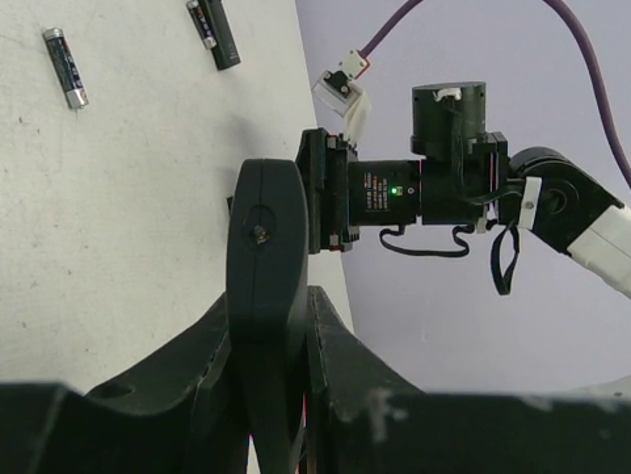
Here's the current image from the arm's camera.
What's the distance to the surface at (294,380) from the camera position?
98 mm
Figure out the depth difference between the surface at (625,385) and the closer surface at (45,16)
198 mm
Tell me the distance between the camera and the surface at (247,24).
592 mm
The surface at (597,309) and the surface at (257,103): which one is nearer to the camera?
The surface at (257,103)
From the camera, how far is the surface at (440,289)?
809 mm
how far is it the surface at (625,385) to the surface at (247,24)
537 mm
